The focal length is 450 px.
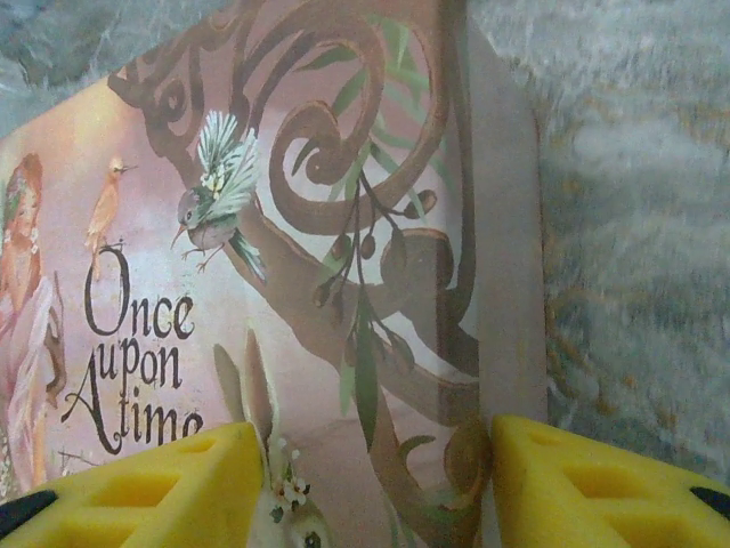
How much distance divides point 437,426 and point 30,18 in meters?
0.534

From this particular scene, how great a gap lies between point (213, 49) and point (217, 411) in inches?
3.56

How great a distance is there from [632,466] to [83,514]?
0.266 feet

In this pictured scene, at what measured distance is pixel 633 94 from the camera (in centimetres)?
13.3

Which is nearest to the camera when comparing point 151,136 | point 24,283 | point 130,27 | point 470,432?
point 470,432

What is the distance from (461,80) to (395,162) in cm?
2.1

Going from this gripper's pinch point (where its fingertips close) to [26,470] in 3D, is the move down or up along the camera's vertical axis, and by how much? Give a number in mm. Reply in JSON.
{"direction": "down", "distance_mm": 32}

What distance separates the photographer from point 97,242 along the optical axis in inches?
5.40

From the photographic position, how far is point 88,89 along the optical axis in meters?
0.147

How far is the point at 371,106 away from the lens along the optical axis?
0.086 metres

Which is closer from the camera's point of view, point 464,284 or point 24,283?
point 464,284

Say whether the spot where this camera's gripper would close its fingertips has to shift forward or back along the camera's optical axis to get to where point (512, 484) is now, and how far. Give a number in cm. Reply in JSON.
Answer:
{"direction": "back", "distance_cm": 1.7}

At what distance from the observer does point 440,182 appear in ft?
0.258

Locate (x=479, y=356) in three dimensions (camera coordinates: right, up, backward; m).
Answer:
(0.022, -0.016, -0.087)

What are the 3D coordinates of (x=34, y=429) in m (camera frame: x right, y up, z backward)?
(-0.113, -0.053, -0.150)

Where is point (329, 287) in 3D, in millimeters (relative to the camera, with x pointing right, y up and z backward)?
(-7, -3, -89)

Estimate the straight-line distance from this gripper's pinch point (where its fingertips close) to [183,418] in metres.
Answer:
0.050

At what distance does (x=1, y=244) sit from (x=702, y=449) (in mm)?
249

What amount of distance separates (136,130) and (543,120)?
0.420 feet

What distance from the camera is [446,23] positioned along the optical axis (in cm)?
8.1

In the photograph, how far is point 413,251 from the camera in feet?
0.263

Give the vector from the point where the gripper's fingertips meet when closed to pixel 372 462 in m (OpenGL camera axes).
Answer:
(0.000, 0.001, 0.012)

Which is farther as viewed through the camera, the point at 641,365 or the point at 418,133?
the point at 641,365

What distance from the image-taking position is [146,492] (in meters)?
0.073

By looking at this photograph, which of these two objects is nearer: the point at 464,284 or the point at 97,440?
the point at 464,284

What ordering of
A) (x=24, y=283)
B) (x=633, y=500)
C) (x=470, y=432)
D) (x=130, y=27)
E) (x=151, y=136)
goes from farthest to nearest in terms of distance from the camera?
(x=130, y=27)
(x=24, y=283)
(x=151, y=136)
(x=470, y=432)
(x=633, y=500)

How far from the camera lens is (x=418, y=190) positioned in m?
0.080
